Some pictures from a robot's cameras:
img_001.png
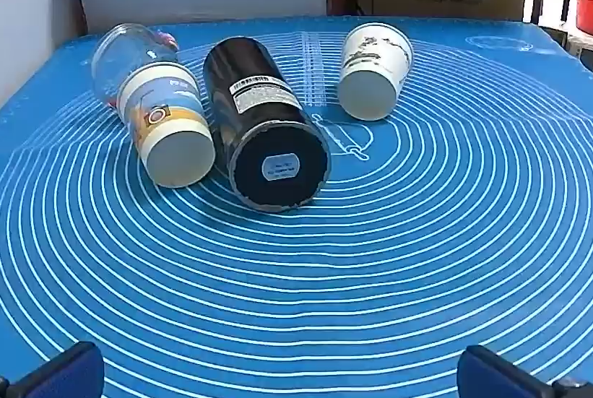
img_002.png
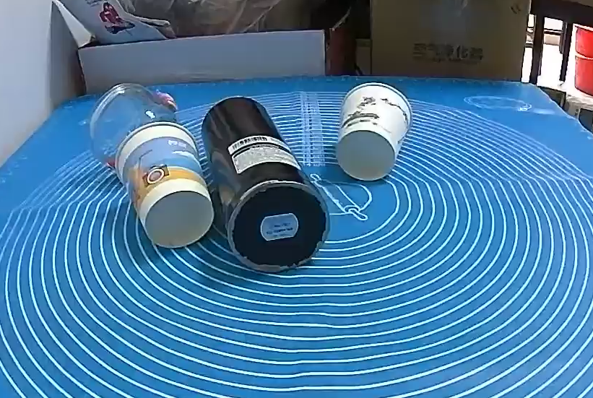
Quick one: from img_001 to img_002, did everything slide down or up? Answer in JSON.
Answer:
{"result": "down"}
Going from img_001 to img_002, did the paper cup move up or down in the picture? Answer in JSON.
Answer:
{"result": "down"}
